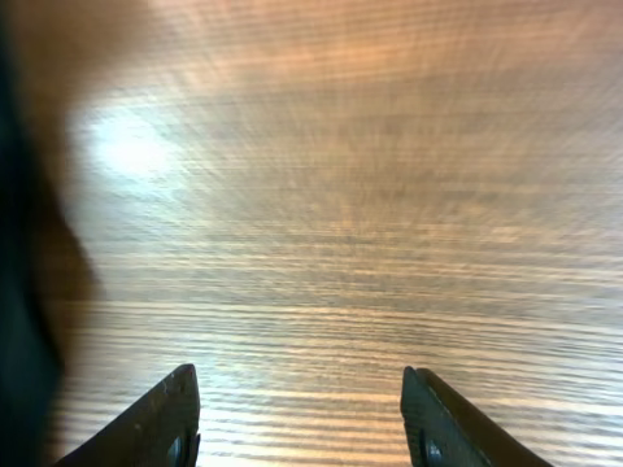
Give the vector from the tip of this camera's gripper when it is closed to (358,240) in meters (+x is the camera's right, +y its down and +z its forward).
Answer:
(0.018, -0.032, 0.061)

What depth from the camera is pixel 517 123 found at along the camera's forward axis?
142mm

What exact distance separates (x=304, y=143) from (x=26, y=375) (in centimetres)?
15.8

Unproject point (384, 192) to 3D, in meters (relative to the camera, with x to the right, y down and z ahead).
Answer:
(0.026, -0.015, 0.152)

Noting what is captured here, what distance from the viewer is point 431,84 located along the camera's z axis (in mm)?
145

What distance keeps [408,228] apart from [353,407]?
73mm

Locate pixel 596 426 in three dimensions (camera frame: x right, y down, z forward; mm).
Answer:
(102, 69, 150)

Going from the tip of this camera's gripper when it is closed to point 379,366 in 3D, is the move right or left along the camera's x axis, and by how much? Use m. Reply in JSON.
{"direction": "right", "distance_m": 0.026}

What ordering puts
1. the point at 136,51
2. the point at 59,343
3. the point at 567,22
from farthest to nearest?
the point at 59,343
the point at 136,51
the point at 567,22

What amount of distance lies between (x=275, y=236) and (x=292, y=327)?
0.036m

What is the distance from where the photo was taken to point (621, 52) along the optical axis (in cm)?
13.4

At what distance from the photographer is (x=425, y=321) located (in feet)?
0.511

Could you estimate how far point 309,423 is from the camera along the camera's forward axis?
6.64 inches

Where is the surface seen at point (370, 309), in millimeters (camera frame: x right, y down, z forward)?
(22, 29, 159)

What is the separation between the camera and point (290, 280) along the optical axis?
0.163 metres

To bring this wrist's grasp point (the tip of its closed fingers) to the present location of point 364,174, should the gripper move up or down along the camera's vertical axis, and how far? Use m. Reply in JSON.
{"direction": "up", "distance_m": 0.056}

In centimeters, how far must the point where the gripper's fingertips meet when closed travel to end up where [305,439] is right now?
8.9

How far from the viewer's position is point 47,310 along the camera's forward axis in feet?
0.602

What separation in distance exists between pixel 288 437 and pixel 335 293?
6.4cm

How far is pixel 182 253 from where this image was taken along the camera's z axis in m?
0.169

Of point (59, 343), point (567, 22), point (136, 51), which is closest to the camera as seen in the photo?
point (567, 22)

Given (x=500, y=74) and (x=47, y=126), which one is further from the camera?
(x=47, y=126)

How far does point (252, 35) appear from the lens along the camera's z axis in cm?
15.3

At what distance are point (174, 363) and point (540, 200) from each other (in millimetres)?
154

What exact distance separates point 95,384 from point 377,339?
0.411 feet

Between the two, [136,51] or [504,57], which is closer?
[504,57]

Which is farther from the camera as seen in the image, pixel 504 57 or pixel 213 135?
pixel 213 135
